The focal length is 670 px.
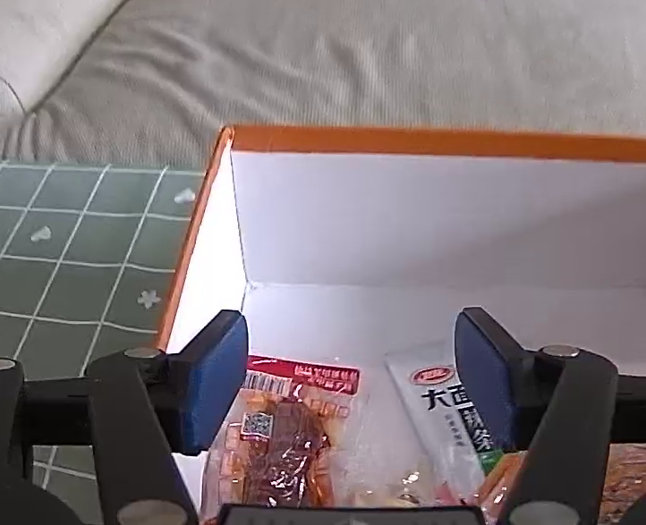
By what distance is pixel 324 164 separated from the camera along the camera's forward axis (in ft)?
1.097

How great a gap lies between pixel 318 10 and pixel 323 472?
19.78 inches

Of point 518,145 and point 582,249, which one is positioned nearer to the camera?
point 518,145

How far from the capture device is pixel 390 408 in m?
0.341

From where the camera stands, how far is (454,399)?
341 millimetres

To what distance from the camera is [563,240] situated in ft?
1.189

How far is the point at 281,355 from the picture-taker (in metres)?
0.364

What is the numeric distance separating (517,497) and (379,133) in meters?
0.269

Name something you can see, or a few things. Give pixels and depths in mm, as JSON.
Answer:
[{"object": "beige sofa", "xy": [402, 16], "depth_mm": 640}]

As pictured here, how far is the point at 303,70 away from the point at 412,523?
54.8cm

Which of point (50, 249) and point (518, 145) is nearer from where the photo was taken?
point (518, 145)

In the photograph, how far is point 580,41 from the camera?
60.9 cm

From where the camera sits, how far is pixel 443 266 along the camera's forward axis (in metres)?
0.381

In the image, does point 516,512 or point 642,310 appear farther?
point 642,310

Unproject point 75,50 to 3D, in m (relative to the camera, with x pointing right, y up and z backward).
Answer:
(-0.273, 0.223, -0.668)

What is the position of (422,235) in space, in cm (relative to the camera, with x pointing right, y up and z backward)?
(5.5, 1.4, -36.5)

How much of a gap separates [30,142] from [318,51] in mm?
277

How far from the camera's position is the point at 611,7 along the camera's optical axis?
2.174 ft
